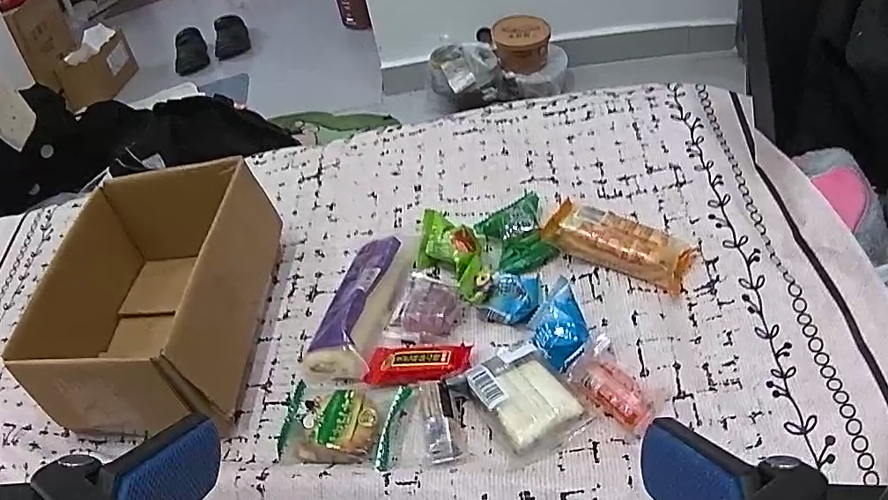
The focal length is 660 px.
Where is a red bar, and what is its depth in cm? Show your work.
Location: (417, 361)
Edges: (366, 367), (471, 360)
Size in the image = √((471 - 366)² + (367 - 360)²) = 105 px
True size ≈ 7.1 cm
Depth = focal length × true size / size in the image = 660 × 7.1 / 105 = 44.6 cm
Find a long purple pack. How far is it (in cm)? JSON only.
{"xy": [362, 303], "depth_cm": 46.0}
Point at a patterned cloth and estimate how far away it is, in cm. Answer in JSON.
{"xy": [719, 317], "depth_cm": 40.2}
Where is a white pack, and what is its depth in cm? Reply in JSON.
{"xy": [529, 396], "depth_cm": 37.7}
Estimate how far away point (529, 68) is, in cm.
141.9
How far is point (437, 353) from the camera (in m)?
0.427
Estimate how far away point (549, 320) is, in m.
0.411
